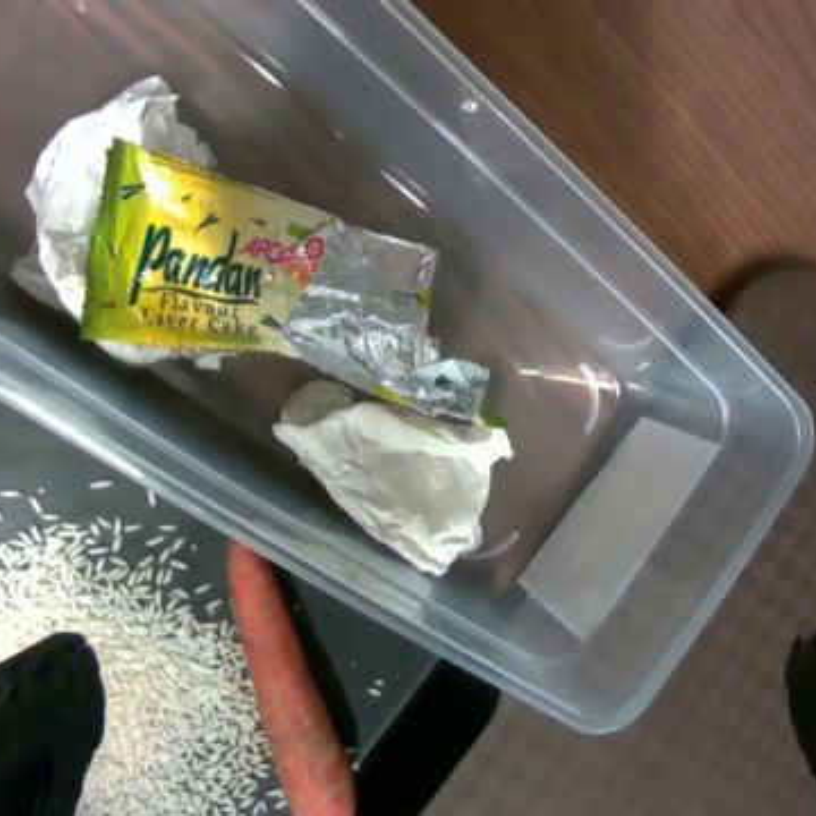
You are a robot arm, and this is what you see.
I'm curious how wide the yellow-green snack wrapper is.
6.7 centimeters wide.
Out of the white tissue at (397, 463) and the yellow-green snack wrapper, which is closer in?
Should be the yellow-green snack wrapper.
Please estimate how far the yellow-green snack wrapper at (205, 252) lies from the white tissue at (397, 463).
Close to 9.6 centimeters.
